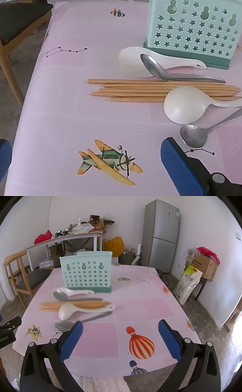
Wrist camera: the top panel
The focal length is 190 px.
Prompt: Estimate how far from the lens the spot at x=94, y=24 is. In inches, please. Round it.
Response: 16 inches.

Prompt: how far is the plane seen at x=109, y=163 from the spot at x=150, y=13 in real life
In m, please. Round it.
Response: approx 0.24 meters

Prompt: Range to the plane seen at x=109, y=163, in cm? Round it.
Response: The plane seen at x=109, y=163 sits about 20 centimeters away.

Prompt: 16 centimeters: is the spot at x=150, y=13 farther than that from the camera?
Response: Yes.

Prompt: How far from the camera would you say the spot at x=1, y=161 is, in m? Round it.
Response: The depth is 0.08 meters.

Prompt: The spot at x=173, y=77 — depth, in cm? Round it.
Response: Maybe 30 centimeters.

